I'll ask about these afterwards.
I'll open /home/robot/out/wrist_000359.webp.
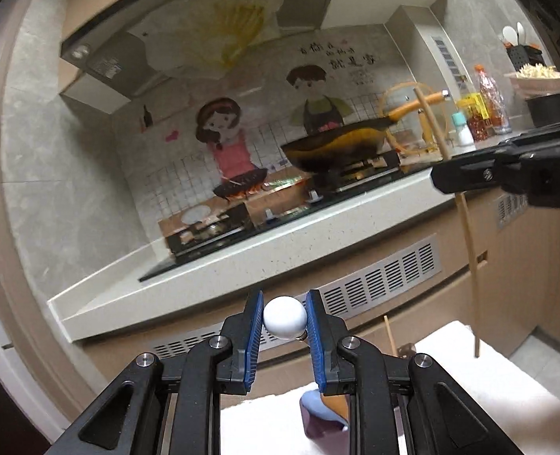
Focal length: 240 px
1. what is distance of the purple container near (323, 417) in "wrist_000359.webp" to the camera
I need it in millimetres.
259 millimetres
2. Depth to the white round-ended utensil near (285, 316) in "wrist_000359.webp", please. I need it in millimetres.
103 millimetres
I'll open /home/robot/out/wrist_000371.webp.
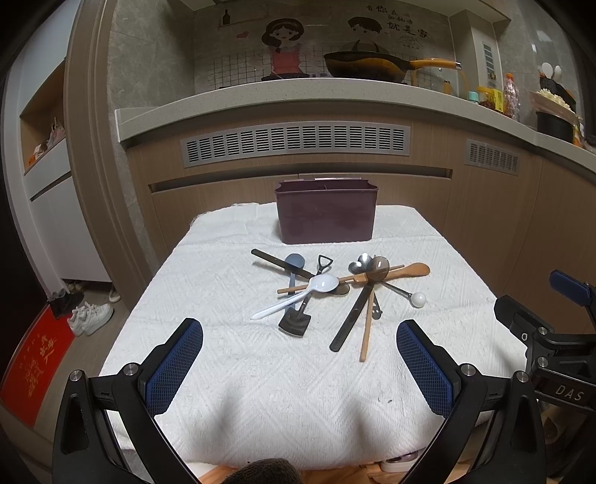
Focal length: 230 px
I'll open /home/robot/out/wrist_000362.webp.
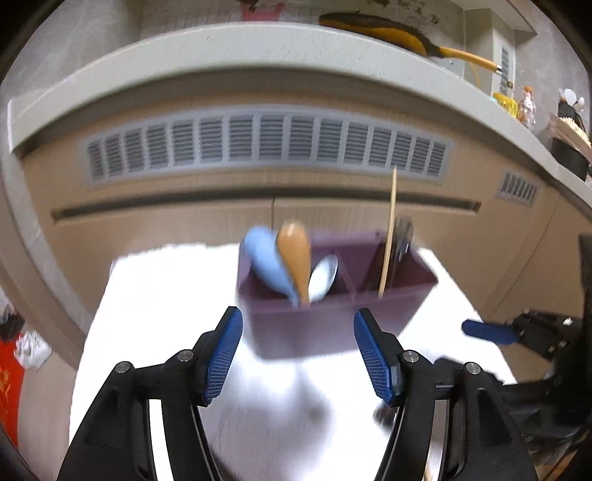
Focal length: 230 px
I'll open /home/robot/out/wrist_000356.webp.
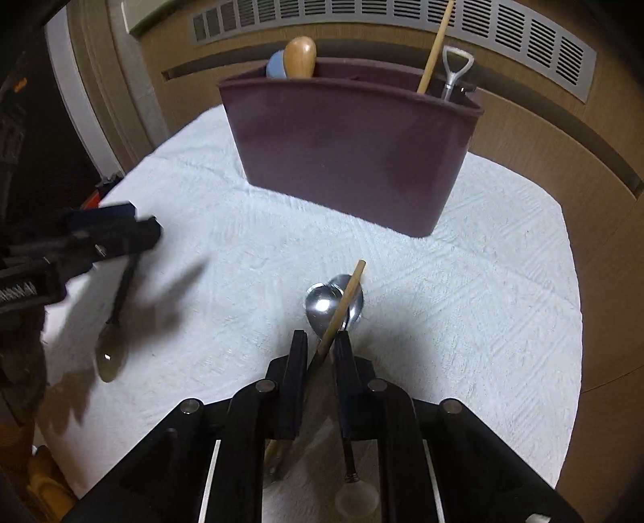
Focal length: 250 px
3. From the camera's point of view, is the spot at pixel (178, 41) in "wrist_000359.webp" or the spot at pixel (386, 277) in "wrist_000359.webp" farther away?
the spot at pixel (178, 41) in "wrist_000359.webp"
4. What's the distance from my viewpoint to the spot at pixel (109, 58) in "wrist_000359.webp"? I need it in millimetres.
493 millimetres
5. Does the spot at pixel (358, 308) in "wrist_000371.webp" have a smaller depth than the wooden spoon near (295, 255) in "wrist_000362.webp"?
no
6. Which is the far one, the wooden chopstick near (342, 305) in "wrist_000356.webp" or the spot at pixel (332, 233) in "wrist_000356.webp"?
the spot at pixel (332, 233) in "wrist_000356.webp"
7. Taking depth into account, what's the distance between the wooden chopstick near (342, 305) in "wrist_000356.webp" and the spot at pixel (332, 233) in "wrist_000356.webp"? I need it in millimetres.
66 millimetres
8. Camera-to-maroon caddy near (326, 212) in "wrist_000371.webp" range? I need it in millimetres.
404 millimetres
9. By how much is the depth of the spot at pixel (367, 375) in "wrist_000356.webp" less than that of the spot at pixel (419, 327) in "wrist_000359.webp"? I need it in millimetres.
316 millimetres
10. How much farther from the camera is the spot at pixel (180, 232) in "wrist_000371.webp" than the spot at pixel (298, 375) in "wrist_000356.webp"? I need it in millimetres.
548 millimetres
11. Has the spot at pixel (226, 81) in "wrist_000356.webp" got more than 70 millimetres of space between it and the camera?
yes
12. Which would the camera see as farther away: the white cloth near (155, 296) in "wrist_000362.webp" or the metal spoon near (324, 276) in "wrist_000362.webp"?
the white cloth
